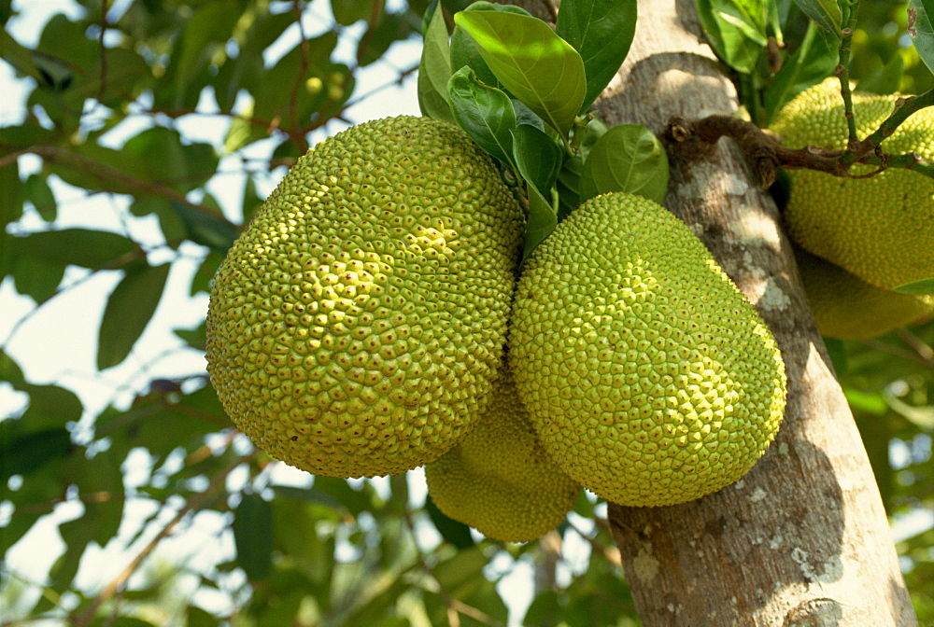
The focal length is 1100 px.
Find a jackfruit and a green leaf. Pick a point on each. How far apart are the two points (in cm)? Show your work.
Jackfruit: pixel (369, 301), depth ≈ 94.4 cm
Green leaf: pixel (530, 63), depth ≈ 100.3 cm
Difference across the image ≈ 26.1 cm
Depth difference = 100.3 − 94.4 = 5.9 cm
Distance = √(difference across the image² + depth difference²) = √(26.1² + 5.9²) = 26.8 cm
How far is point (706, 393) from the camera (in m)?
0.927
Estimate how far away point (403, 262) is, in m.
0.969
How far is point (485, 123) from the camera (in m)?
1.018
